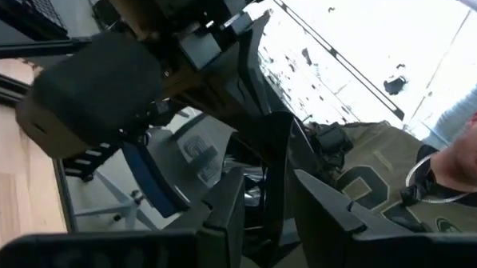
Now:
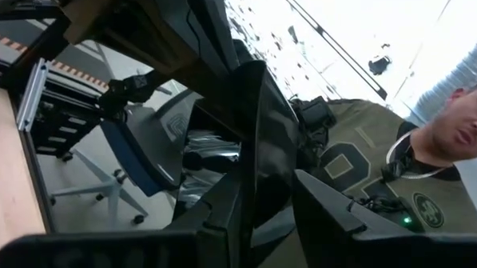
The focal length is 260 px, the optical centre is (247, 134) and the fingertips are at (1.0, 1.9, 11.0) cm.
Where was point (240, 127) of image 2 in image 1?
[268, 156]
